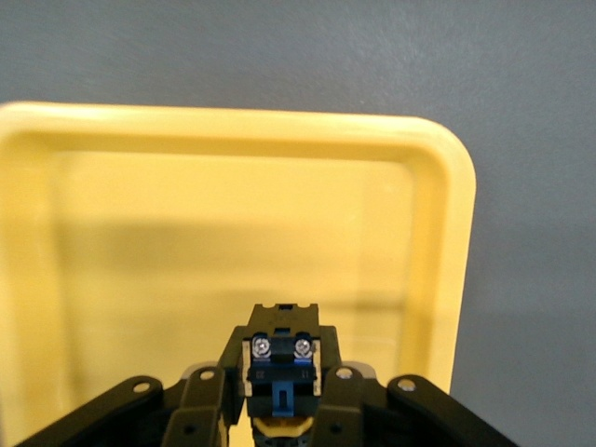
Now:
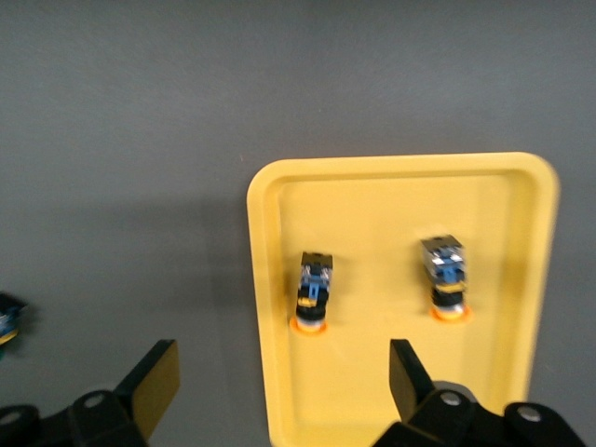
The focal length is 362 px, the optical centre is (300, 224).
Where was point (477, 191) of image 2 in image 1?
[362, 186]
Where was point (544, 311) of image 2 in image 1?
[467, 382]
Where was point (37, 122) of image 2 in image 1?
out of view
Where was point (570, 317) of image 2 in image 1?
[504, 392]
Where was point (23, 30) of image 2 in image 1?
out of view
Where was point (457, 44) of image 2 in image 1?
out of view
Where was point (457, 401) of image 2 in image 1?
on the gripper
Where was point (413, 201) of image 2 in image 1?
[263, 196]
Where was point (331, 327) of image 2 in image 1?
hidden
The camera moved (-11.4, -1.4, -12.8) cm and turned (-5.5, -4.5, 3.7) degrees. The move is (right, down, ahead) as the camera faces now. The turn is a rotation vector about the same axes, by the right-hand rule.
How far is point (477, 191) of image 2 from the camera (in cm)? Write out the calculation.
In image 1: (362, 186)
Lens distortion: small
With the camera's turn undone = (362, 186) rotated by (5.5, 4.5, -3.7) degrees = (389, 144)
Parallax in x = 389 - 477 = -88 px
Pixels from centre = 389 - 300 = 89 px
Depth = (focal length * move right - pixels from centre * move ahead) / parallax = (362 * (-11.4) - 89 * (-12.8)) / (-88) = (-4126.8 - (-1139.2)) / (-88) = -2987.6 / (-88) = 33.9 cm
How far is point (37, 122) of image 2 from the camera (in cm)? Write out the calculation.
In image 1: out of view, so can't triangulate
Depth by eye: about 34.2 cm
